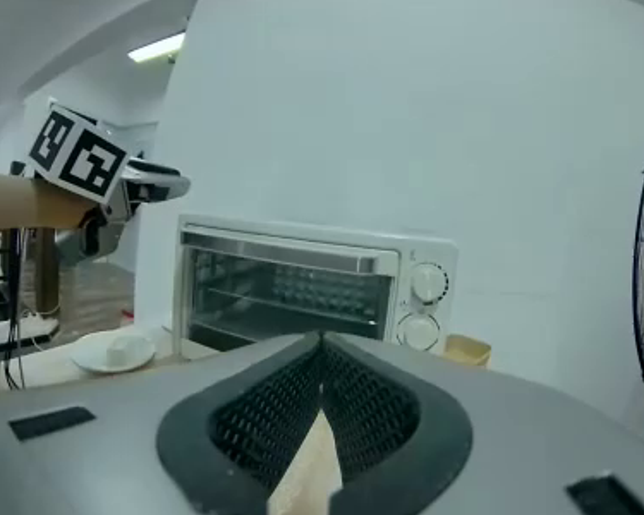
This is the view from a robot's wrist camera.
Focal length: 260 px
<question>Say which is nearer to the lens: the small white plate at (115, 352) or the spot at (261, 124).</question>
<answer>The small white plate at (115, 352)</answer>
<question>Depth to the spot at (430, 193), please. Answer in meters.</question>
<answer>0.659 m</answer>
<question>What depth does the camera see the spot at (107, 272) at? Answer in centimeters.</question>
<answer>321.8 cm</answer>
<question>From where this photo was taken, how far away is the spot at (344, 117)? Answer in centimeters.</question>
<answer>69.2 cm</answer>
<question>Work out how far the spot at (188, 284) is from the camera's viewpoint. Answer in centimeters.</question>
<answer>41.8 cm</answer>
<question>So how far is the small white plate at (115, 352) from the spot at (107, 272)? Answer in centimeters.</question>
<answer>394.2 cm</answer>
